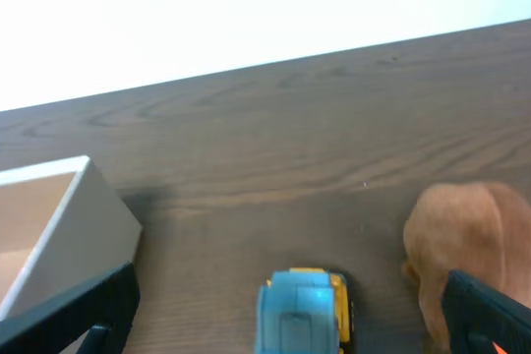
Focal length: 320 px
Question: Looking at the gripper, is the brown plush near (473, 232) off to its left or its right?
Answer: Right, judging by the image.

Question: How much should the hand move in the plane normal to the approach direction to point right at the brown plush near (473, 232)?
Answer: It's 4.3in to the right and 1.5in down.

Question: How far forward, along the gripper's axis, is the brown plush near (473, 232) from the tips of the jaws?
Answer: Approx. 3.4in.

